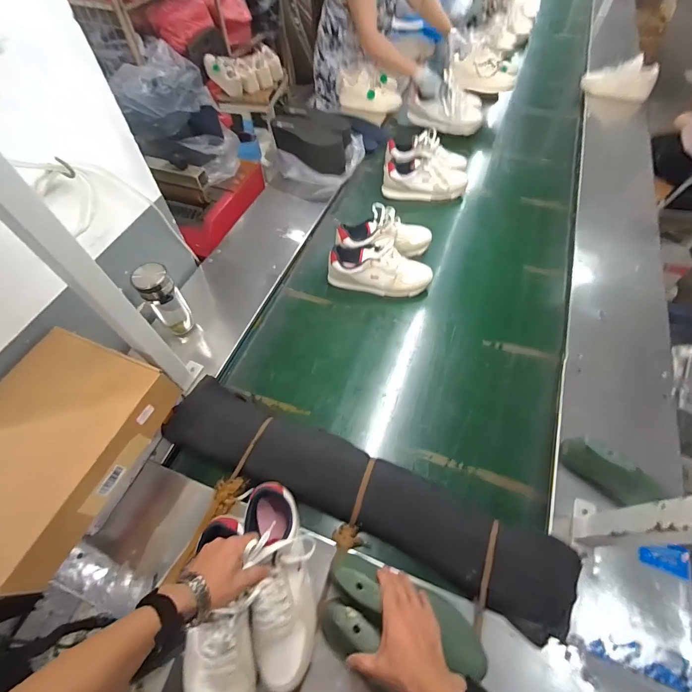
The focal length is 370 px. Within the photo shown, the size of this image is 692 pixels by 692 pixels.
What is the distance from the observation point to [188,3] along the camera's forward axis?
1823 millimetres

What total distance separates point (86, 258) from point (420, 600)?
0.715 m

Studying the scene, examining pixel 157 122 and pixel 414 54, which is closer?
pixel 157 122

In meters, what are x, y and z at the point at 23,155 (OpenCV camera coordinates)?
(-0.490, -0.289, 0.555)

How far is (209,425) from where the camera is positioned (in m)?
0.832

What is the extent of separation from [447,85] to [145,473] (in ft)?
5.212

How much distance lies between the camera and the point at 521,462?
78.1 cm

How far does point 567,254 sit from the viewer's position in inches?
42.67

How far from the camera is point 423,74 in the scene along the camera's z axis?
4.703 ft

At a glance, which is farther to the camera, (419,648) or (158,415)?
(158,415)

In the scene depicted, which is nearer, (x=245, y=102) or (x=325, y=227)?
(x=325, y=227)

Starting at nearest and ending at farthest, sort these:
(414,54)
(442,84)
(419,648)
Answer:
(419,648), (442,84), (414,54)

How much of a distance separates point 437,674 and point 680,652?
1.439 feet

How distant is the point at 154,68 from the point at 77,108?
1.956ft

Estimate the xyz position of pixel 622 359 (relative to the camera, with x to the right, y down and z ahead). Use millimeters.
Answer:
(660, 32, 872)

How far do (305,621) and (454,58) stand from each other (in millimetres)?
1862

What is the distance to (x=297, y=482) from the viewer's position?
2.594ft

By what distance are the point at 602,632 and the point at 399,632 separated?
368 millimetres

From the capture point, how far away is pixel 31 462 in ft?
2.016

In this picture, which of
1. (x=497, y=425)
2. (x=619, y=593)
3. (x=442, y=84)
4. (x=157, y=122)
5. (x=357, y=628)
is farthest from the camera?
(x=442, y=84)

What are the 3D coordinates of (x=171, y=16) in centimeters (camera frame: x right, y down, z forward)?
(-85.2, -161.3, 179.0)

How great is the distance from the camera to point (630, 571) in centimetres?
65.6

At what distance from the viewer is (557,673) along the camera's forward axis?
575 millimetres
